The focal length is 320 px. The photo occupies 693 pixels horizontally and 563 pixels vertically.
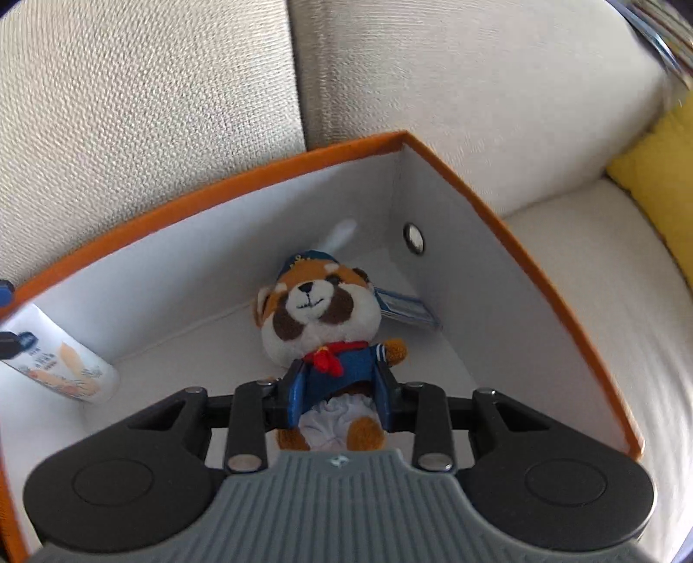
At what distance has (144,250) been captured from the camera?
5.55 inches

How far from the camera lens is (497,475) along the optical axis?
0.049 metres

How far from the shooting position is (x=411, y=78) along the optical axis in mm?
152

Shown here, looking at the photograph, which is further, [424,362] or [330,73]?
[424,362]

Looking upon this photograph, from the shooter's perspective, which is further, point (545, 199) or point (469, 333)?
point (545, 199)

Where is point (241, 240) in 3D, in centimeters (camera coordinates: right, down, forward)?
(-5.5, -2.9, 17.1)

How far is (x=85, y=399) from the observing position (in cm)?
16.8

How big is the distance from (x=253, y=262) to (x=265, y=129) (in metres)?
0.080

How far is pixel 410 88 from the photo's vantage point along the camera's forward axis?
0.156 metres

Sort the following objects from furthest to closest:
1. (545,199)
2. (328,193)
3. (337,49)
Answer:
(545,199), (328,193), (337,49)

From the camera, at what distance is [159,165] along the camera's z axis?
0.421 ft

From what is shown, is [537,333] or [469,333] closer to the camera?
[537,333]

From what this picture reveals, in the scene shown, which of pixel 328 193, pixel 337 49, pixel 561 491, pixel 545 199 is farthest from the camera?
pixel 545 199

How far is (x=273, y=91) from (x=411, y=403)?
0.145 m

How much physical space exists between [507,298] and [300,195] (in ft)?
0.388

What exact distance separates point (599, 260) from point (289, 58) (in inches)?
13.77

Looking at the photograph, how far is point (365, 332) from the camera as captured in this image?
0.475 feet

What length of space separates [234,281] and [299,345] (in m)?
0.080

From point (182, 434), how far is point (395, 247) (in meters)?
0.192

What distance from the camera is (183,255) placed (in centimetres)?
15.8

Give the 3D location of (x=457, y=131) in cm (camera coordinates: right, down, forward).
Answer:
(7.9, -11.1, 19.0)

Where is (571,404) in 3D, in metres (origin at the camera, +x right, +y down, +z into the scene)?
(0.111, 0.053, 0.121)

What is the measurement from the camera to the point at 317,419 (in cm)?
11.9
